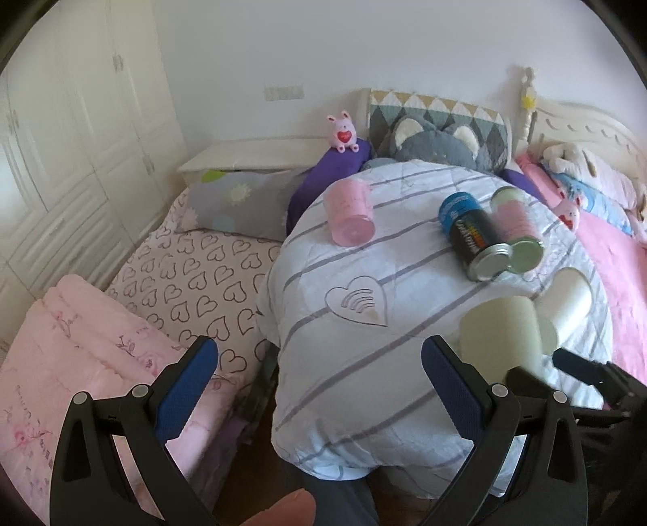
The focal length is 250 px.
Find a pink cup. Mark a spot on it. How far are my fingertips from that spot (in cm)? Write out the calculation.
Where the fingertips would meet: pixel (317, 331), depth ≈ 13.1 cm
Pink cup: pixel (347, 200), depth ≈ 29.8 cm
Forward = object depth - fingertip depth = 29.8 - 13.1 = 16.7 cm
Right of the fingertips ≈ 3.6 cm
Down from the fingertips ≈ -11.6 cm
Straight-line distance = sqrt(forward^2 + right^2 + down^2) = sqrt(16.7^2 + 3.6^2 + (-11.6)^2) = 20.6 cm
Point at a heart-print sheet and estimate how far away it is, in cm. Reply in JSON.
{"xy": [349, 317], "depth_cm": 24.8}
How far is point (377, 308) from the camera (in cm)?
25.2
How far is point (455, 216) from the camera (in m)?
0.282
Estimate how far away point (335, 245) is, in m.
0.324
